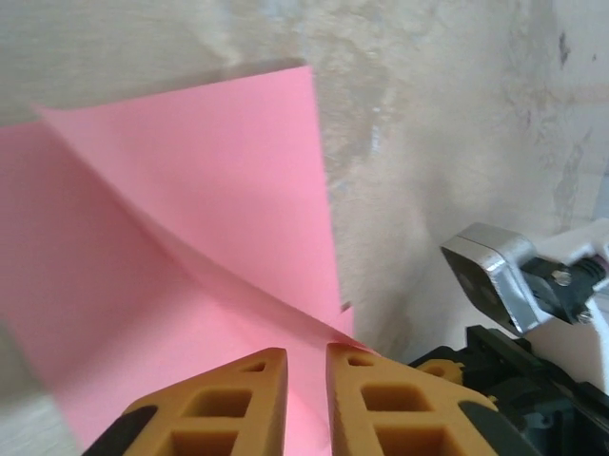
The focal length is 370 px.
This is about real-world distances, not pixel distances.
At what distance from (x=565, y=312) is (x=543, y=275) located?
1.6 centimetres

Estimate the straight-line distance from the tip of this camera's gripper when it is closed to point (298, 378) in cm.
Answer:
6.3

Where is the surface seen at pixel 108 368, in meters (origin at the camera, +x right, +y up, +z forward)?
(-0.050, -0.037, 0.095)

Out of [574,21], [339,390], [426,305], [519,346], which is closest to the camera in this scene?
[339,390]

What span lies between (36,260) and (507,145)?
26.8 cm

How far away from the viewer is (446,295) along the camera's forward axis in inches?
9.17

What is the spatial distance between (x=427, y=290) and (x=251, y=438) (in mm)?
177

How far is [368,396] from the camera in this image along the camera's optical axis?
7.1 centimetres

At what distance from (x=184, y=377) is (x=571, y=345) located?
15.6 centimetres

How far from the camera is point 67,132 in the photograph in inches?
3.07

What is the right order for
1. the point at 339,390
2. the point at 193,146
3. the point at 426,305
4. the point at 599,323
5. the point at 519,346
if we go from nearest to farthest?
the point at 339,390 < the point at 193,146 < the point at 599,323 < the point at 519,346 < the point at 426,305

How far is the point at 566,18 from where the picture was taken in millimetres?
274

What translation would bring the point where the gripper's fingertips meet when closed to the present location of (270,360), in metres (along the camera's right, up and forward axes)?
(-0.007, 0.004, -0.012)

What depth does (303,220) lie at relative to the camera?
0.434ft

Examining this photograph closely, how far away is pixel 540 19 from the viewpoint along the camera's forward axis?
0.789ft

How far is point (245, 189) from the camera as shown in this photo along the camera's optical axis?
4.43 inches

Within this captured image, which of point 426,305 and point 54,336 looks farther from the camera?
point 426,305

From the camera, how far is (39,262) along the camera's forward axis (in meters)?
0.080

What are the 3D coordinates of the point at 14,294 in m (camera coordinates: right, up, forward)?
(-0.061, -0.015, 0.078)

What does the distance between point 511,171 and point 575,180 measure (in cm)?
20.9

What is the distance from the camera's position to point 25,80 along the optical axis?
7.2cm

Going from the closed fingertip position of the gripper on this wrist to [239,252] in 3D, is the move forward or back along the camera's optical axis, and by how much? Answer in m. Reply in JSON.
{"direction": "forward", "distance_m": 0.022}

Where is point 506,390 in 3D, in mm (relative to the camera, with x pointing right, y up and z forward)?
(88, -70, 156)

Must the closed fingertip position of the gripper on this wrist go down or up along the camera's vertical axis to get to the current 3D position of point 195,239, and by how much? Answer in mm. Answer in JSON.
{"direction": "up", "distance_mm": 30}

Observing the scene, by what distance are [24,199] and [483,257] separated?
6.09 inches

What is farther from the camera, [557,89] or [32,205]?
[557,89]

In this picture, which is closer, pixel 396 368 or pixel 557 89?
pixel 396 368
